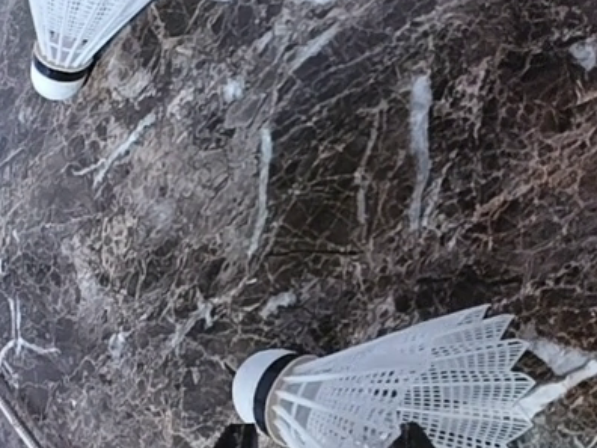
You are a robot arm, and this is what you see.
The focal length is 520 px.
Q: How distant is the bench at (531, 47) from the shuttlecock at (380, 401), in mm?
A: 99 mm
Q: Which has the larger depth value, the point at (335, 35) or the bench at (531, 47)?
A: the point at (335, 35)
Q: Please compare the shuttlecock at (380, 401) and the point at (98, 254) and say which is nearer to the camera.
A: the shuttlecock at (380, 401)
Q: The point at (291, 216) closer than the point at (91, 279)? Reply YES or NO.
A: YES
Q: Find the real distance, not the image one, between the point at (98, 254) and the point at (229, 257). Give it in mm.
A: 75 mm
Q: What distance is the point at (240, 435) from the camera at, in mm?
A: 91 mm
